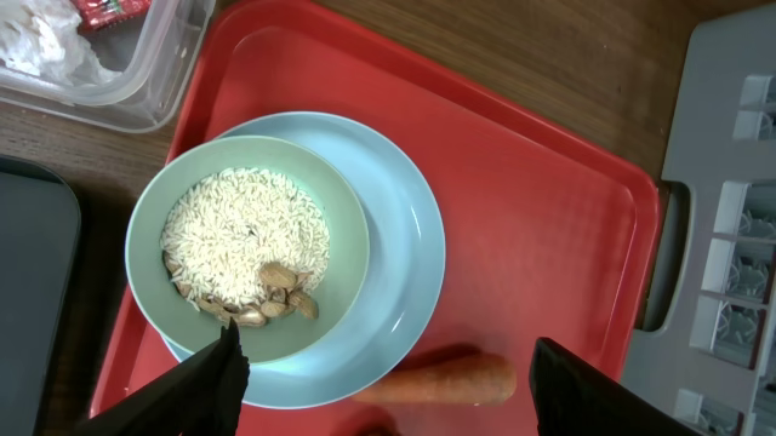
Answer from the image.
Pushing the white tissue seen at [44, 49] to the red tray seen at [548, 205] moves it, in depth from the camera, farther
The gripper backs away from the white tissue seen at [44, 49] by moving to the right.
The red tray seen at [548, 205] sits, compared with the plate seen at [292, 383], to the right in the photo.
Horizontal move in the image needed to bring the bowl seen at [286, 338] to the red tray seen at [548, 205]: right.
